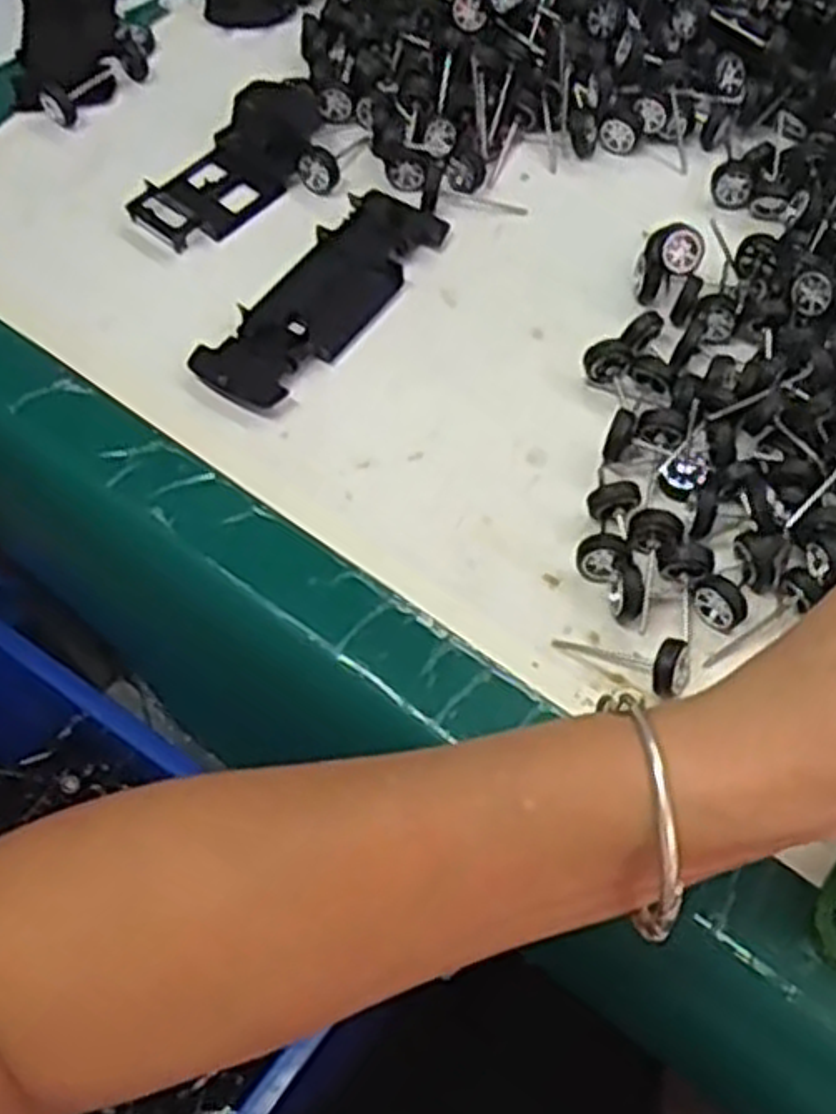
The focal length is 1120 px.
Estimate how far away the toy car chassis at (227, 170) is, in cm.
51.4
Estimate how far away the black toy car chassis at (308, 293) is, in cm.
47.3
